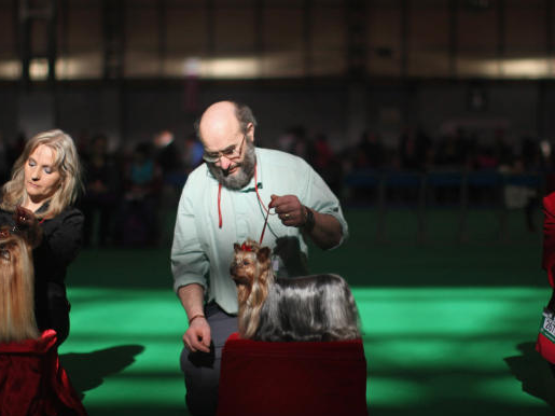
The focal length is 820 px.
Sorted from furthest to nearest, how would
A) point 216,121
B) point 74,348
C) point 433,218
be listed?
point 433,218, point 74,348, point 216,121

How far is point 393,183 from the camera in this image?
1144cm

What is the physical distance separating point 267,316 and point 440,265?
5.80 m

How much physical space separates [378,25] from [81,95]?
28.8ft

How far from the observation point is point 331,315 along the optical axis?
3211 millimetres

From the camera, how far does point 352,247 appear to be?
10.5m

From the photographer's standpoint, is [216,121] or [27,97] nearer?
[216,121]

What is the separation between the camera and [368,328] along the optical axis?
5597 millimetres

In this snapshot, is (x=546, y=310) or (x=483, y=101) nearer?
(x=546, y=310)

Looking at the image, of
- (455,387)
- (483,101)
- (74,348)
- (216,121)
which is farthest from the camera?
(483,101)

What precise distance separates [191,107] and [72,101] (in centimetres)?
760

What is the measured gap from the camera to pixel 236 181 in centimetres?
339

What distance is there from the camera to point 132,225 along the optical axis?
10.2 m

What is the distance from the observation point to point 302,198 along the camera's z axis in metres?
3.50

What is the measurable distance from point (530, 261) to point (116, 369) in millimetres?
5763

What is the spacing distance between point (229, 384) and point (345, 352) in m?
0.49

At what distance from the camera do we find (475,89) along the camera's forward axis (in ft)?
75.5

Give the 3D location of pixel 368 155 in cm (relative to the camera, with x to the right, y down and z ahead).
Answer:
(196, -114, 1767)

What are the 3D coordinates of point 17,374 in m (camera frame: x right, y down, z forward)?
(-1.03, 0.66, 3.31)

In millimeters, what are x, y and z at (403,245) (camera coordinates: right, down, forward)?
(1670, 490, 10816)

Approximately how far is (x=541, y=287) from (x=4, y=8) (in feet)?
67.2

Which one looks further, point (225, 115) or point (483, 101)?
point (483, 101)

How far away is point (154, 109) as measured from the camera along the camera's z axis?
23567mm
